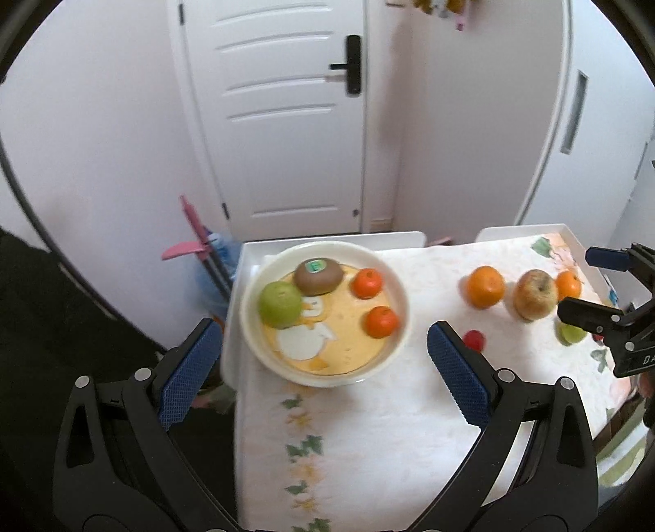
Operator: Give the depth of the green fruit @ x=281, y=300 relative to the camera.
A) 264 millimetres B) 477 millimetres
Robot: A) 264 millimetres
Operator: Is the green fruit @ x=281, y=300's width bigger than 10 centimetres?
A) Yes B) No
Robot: B) No
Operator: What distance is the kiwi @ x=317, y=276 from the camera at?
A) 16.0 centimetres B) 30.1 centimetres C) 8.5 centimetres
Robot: B) 30.1 centimetres
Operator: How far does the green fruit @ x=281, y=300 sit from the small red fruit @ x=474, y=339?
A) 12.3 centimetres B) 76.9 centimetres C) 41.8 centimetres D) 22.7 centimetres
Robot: D) 22.7 centimetres
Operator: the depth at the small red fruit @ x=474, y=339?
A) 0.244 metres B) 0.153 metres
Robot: A) 0.244 metres
